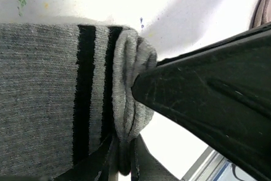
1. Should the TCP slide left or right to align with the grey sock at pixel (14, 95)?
Left
